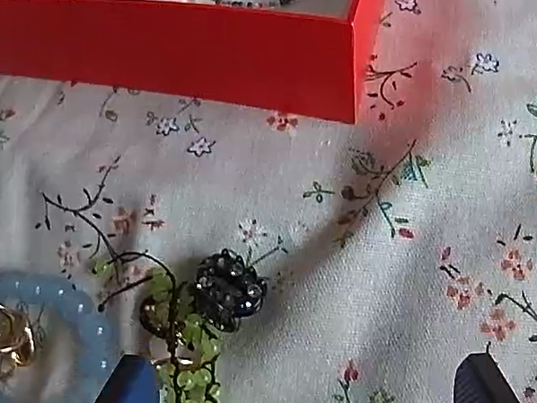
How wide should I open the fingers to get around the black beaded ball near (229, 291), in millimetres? 23 millimeters
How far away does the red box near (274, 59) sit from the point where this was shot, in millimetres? 173 millimeters
